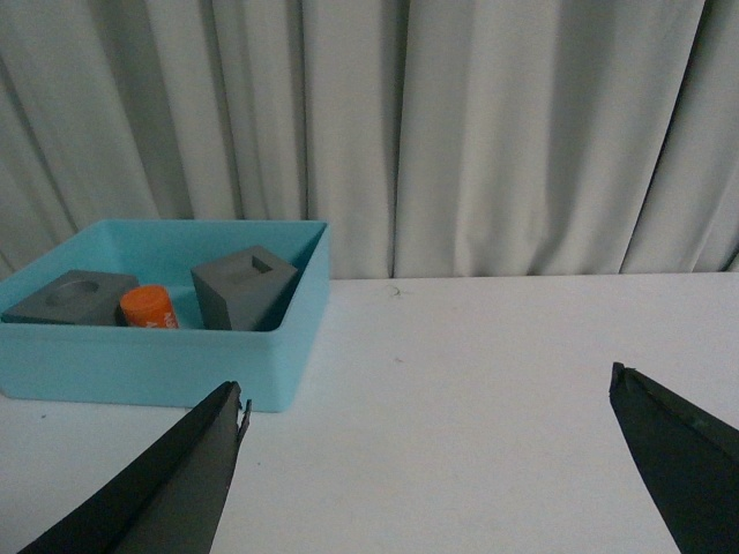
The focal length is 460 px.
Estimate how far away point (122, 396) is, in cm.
45.2
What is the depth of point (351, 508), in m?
0.361
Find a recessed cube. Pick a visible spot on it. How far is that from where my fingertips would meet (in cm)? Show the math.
Where the fingertips would meet: pixel (406, 385), depth ≈ 10.0 cm
Recessed cube: pixel (243, 287), depth ≈ 48.4 cm
Forward = object depth − fingertip depth = 48.4 − 10.0 = 38.4 cm
Right of the fingertips ≈ -14.1 cm
Down from the fingertips ≈ -1.7 cm
Straight-line distance = √(forward² + right² + down²) = √(38.4² + (-14.1)² + (-1.7)²) = 40.9 cm
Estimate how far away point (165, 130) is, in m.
0.560
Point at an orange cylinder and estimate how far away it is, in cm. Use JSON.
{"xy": [144, 305], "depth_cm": 46.0}
